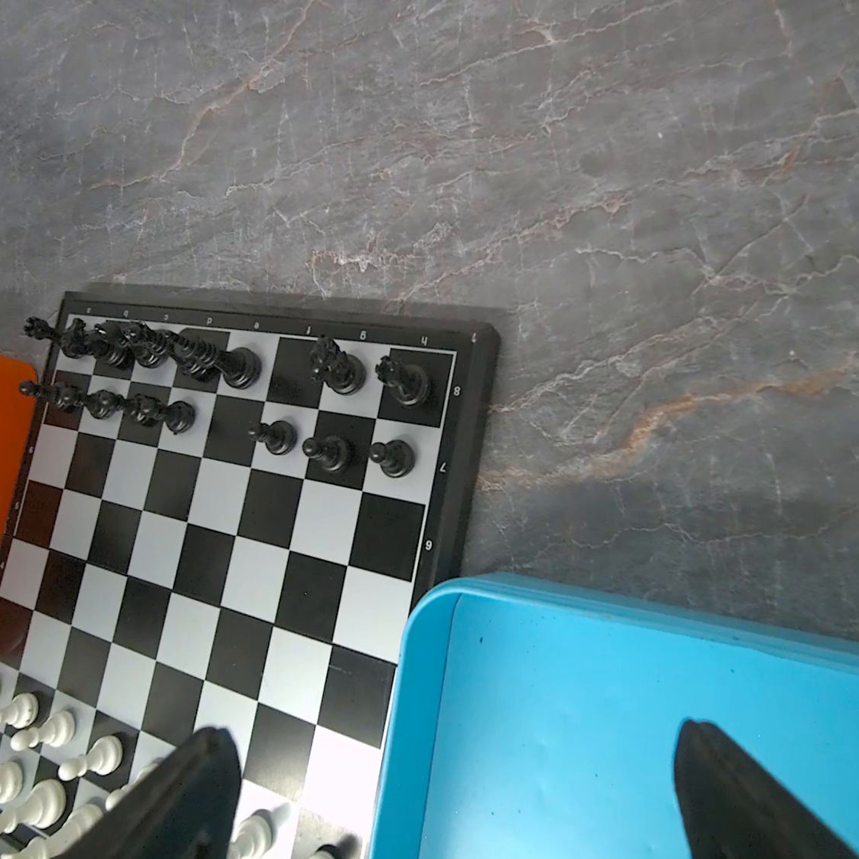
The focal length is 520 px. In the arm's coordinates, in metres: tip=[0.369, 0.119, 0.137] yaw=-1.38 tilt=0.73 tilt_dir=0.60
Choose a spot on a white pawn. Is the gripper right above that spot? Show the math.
White pawn: pixel (38, 811)
Spot straight below the gripper: (552, 648)
Error right in the picture ≈ -0.249 m
Error up in the picture ≈ -0.078 m
Picture right, in the arm's axes = (cos(yaw), sin(yaw)) = (cos(-1.38), sin(-1.38)) = (0.190, -0.982)
Picture up, in the arm's axes = (-sin(yaw), cos(yaw)) = (0.982, 0.190)
Move = error right × picture right + error up × picture up = -0.249 × (0.190, -0.982) + (-0.078) × (0.982, 0.190) = (-0.124, 0.230) m
New position = tip + move = (0.369, 0.119) + (-0.124, 0.230) = (0.245, 0.349) m
Length of the move = √((-0.124)² + 0.230²) = 0.261 m
Lined up (within 0.02 m)? 0.261 ≥ 0.02, so no
